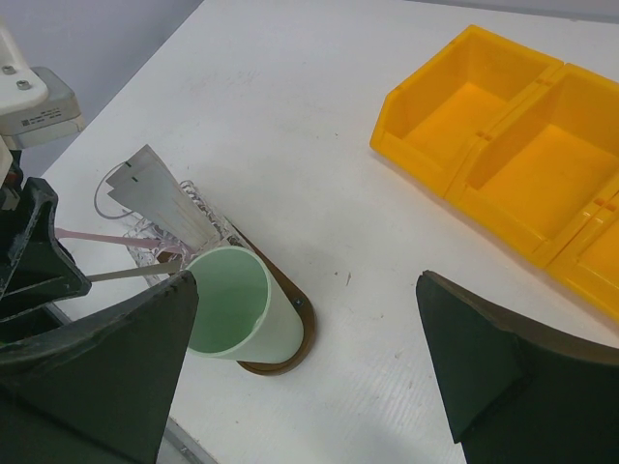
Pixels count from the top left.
[request] Tell me if pixel x=531, y=118 is beyond 0.2 meters from the camera.
[reply] yes
[request] how far away is pixel x=33, y=352 from the camera in this shot
Roughly is fine.
[reply] approx. 0.07 meters
[request] Tell me the distance from the camera to pixel x=125, y=43. Roughly is fine.
[reply] approx. 0.79 meters
